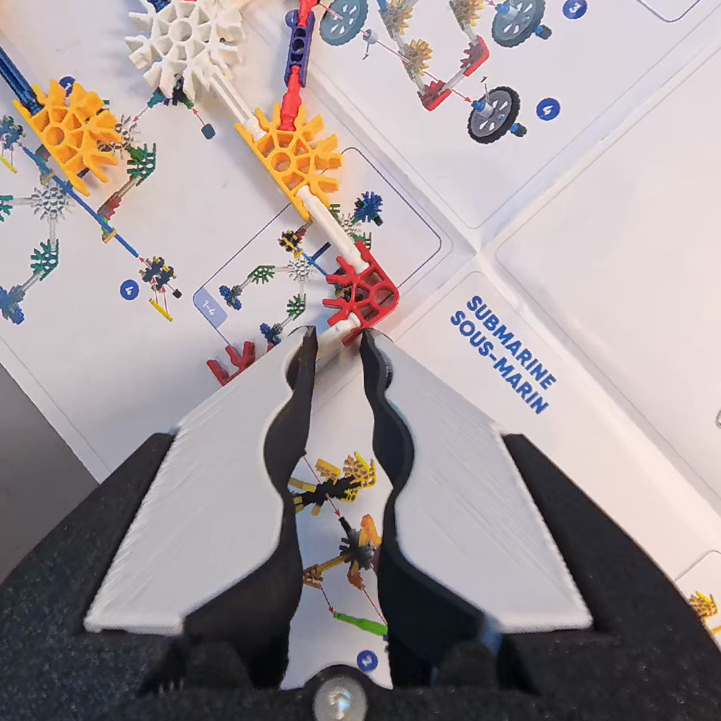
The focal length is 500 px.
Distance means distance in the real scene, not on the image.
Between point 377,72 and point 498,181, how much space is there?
5.3 centimetres

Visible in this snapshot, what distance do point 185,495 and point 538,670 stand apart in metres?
0.056

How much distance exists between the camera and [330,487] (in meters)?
0.160

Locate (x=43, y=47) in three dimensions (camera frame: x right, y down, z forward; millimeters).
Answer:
(-111, -109, 175)

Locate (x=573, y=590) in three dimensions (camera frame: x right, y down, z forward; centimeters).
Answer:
(2.9, 3.1, 6.7)

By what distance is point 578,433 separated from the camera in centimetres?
15.4

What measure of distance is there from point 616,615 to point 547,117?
0.146m

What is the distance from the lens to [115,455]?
6.56 inches

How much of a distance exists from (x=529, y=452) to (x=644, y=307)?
3.51 inches

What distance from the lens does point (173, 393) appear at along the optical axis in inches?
6.54

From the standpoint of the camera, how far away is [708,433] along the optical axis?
5.89 inches

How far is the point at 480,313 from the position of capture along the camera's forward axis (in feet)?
0.520

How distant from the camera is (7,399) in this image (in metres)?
0.171

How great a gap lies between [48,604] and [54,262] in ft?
0.472

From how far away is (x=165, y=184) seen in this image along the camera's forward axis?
170 mm

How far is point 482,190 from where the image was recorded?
0.160 m

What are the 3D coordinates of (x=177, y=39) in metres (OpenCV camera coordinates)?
(-0.059, -0.103, 0.163)

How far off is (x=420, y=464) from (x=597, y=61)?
144mm
